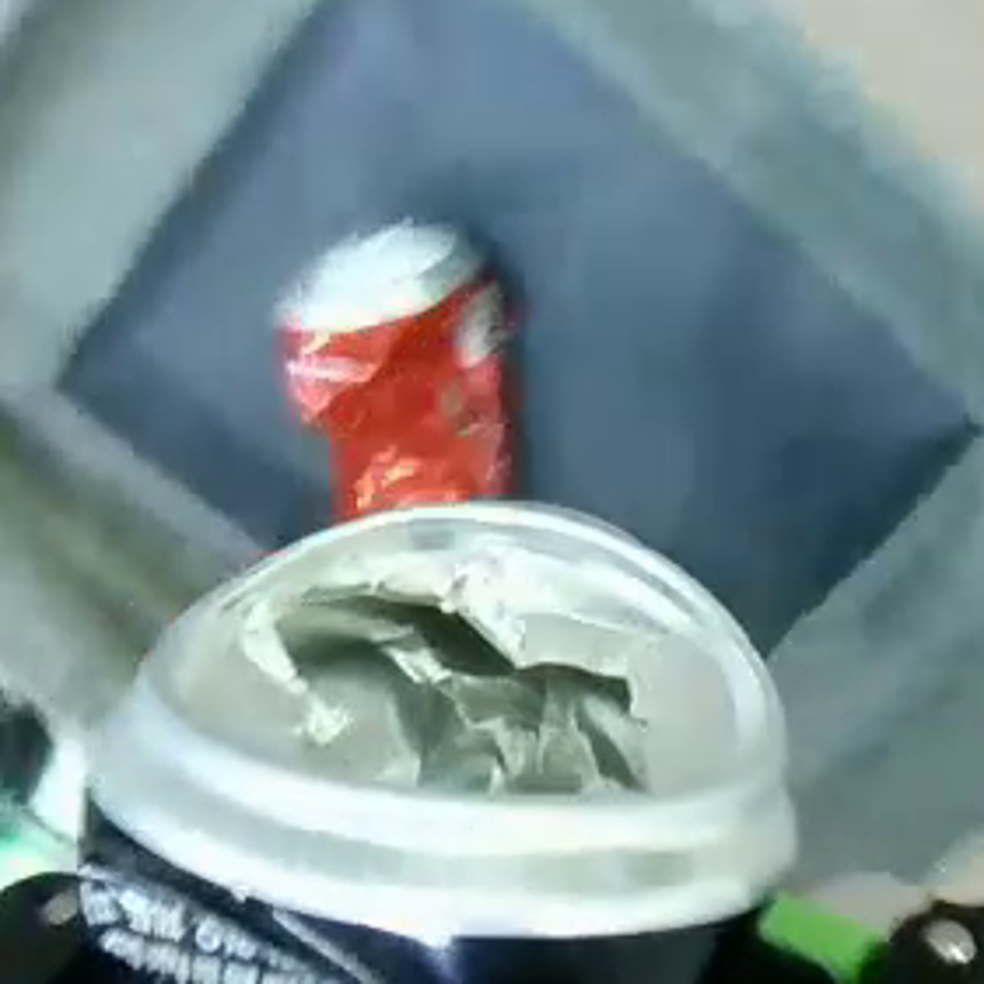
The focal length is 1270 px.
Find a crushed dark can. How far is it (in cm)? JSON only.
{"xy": [435, 810], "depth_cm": 9.6}
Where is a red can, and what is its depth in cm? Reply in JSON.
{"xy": [400, 379], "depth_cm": 28.8}
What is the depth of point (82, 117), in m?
0.30
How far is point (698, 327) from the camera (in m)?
0.32
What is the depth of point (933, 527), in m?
0.33
